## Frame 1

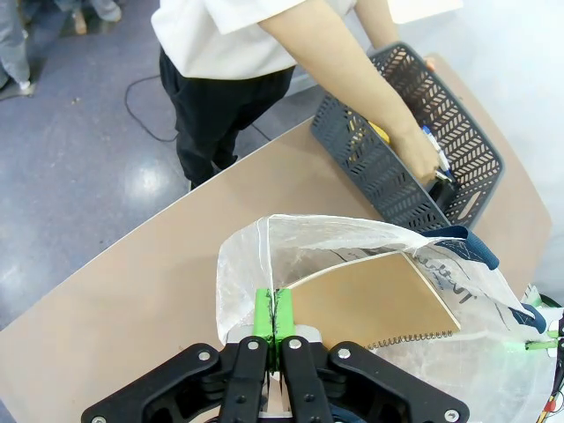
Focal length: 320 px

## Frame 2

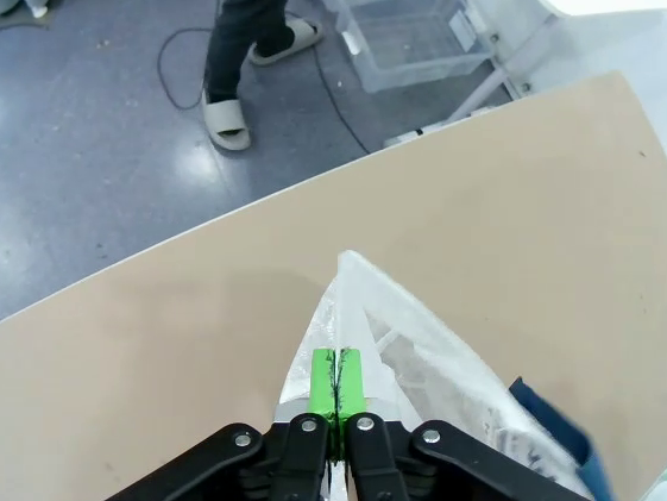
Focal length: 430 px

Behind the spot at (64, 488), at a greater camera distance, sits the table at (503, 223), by 13.5 cm.
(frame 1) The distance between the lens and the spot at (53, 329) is 33.9 cm.
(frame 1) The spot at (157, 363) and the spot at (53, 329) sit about 15.8 cm from each other.
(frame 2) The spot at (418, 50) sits 152.5 cm from the camera.
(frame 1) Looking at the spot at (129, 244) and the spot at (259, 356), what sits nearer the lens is the spot at (259, 356).
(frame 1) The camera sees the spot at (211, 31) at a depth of 42.7 cm.
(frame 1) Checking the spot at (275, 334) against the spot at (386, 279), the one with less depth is the spot at (275, 334).
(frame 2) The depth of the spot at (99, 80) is 125.7 cm.
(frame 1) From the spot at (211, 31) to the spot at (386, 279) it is 43.6 cm.
